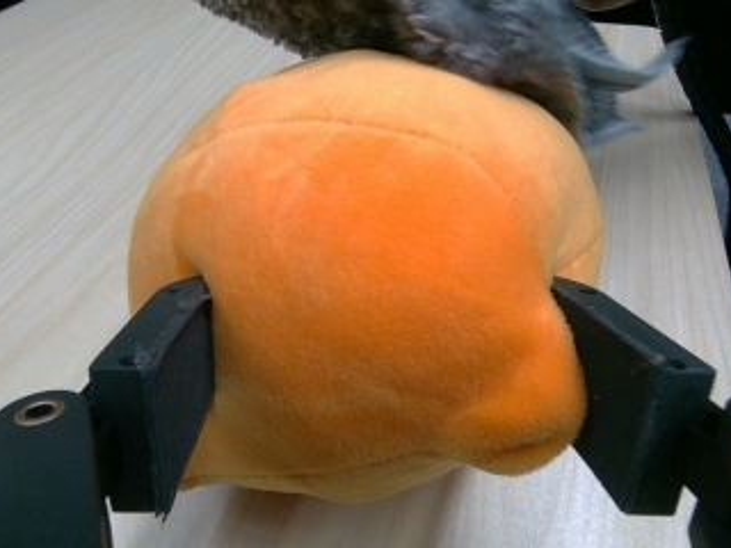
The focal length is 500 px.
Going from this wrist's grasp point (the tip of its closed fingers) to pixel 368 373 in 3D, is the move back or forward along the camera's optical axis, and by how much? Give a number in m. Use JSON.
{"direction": "back", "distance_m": 0.038}

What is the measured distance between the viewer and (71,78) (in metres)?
0.355

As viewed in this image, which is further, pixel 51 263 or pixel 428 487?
pixel 51 263

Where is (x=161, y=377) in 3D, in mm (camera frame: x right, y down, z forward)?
(-28, 14, 66)

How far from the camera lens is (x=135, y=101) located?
0.327 meters

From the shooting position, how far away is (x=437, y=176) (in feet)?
0.258

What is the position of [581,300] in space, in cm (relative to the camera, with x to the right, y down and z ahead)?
(3.7, 0.5, 8.9)

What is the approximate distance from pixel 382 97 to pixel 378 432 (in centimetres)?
5.6

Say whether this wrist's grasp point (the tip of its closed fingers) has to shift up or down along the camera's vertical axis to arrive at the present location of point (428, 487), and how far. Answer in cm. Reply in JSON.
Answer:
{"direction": "down", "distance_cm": 5.9}

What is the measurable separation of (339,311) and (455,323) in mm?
17

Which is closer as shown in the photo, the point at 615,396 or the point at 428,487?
the point at 615,396

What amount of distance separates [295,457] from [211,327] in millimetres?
26

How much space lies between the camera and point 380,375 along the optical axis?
7.5cm

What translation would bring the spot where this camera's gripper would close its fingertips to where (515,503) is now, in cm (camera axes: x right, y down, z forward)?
(4.4, 6.2, 3.8)

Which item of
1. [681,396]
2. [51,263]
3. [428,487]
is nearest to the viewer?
[681,396]

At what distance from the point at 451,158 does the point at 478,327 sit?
27mm

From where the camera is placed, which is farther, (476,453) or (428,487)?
(428,487)

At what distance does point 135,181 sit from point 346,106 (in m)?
0.220

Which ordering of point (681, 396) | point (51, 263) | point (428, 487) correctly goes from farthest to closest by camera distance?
1. point (51, 263)
2. point (428, 487)
3. point (681, 396)

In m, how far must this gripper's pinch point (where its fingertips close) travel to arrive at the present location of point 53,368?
0.144

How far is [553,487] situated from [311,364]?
0.377ft

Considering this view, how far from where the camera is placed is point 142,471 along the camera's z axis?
0.214ft

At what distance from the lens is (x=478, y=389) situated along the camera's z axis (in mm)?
76

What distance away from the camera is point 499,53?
12.7cm

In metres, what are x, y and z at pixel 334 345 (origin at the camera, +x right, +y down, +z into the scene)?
(-0.005, 0.011, 0.075)

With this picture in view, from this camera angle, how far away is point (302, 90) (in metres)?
0.089

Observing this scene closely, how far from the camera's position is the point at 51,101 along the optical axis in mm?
332
